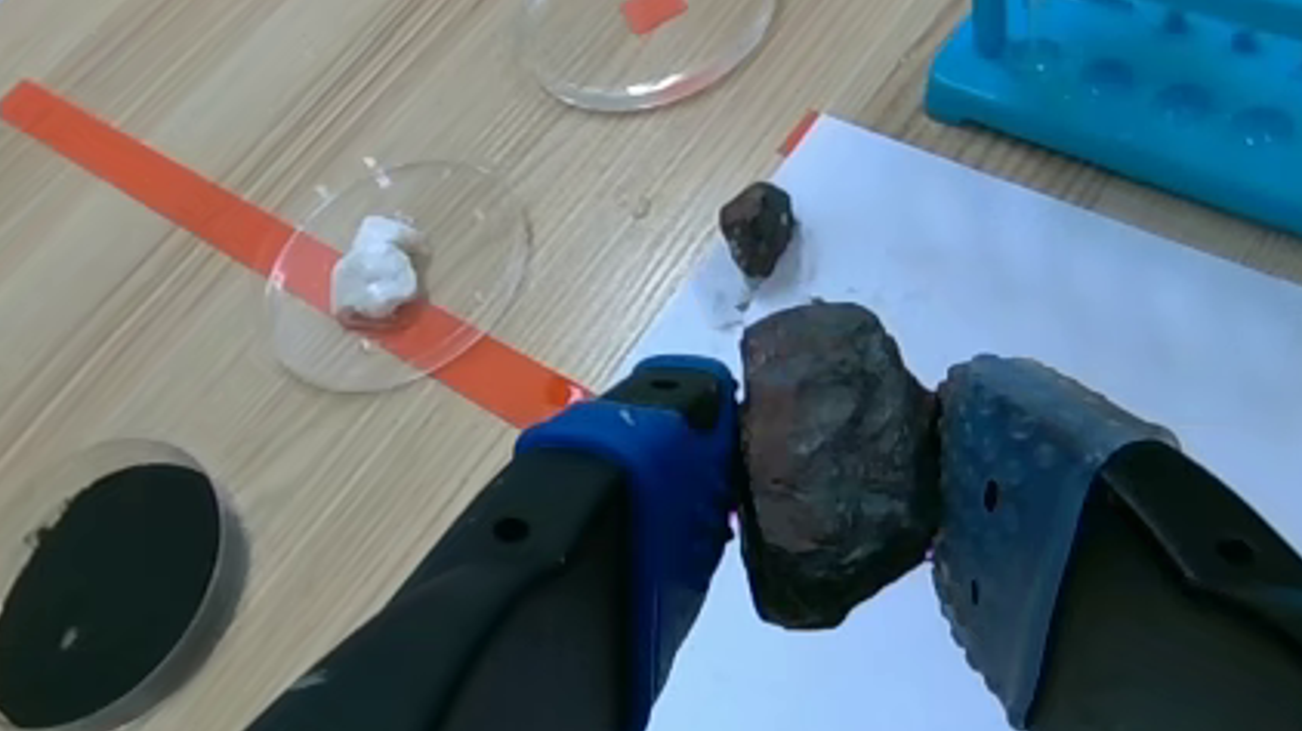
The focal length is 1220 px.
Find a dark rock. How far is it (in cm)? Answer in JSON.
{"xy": [843, 439], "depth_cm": 13.9}
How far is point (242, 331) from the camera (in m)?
0.387
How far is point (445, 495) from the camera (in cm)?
33.5
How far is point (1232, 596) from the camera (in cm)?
9.2
